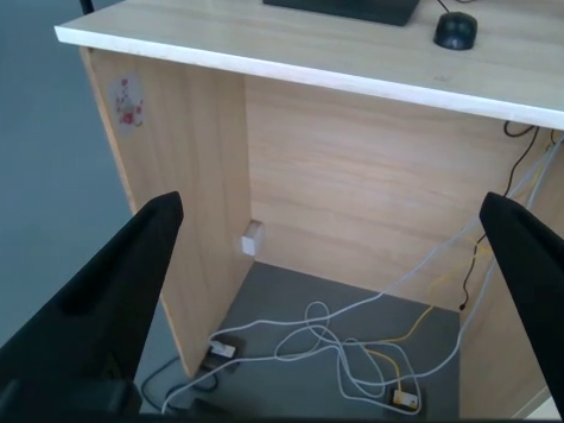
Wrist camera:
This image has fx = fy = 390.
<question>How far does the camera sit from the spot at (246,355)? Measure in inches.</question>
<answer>46.3 inches.</answer>
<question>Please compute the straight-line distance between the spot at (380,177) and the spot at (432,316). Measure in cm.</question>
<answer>52.2 centimeters.</answer>
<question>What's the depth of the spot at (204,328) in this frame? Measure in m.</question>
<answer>1.124 meters.</answer>
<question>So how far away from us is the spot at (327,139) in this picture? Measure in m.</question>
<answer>0.986 meters.</answer>
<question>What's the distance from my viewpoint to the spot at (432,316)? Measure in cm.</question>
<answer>122.1 centimeters.</answer>
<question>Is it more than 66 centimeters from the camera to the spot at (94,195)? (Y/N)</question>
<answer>Y.</answer>
